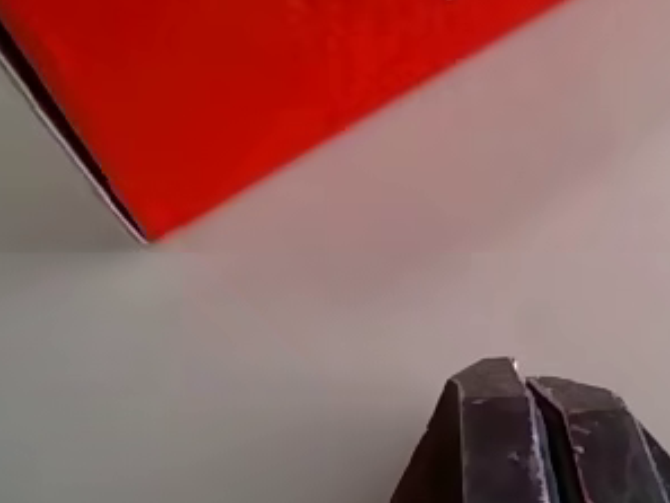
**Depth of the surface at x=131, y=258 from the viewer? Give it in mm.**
127 millimeters.

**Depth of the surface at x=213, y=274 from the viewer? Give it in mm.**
125 millimeters.

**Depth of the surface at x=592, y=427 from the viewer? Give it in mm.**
70 millimeters.

